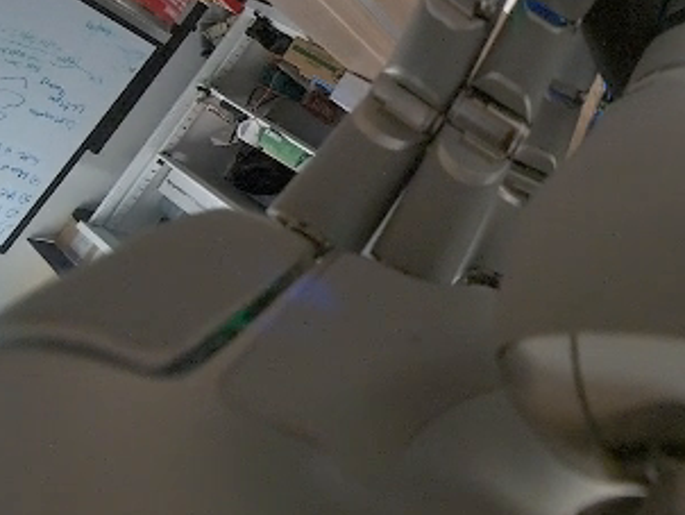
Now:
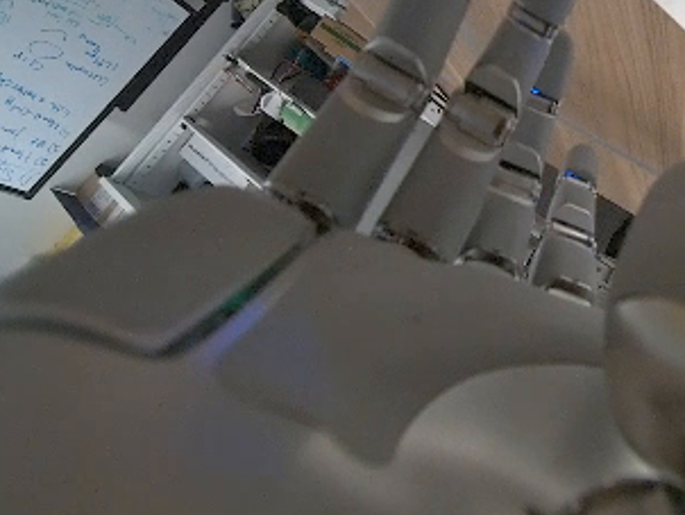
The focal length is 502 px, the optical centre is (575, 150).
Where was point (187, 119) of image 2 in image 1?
[163, 154]
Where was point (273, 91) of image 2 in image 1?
[249, 119]
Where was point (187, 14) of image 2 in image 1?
[153, 48]
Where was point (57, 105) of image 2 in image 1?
[25, 154]
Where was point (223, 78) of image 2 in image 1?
[197, 109]
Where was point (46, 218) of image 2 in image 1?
[24, 268]
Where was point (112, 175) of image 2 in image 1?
[90, 219]
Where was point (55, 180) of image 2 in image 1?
[30, 230]
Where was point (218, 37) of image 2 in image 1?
[188, 68]
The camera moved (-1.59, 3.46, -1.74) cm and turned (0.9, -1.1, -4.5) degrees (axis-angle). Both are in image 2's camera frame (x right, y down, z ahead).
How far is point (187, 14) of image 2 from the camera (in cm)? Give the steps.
Match in image 1: (153, 48)
Lens distortion: small, but non-square pixels can throw off triangulation
Depth by eye ≈ 179.4 cm
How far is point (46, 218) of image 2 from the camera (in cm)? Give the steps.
Match in image 1: (24, 268)
Lens distortion: small, but non-square pixels can throw off triangulation
Depth by eye ≈ 188.6 cm
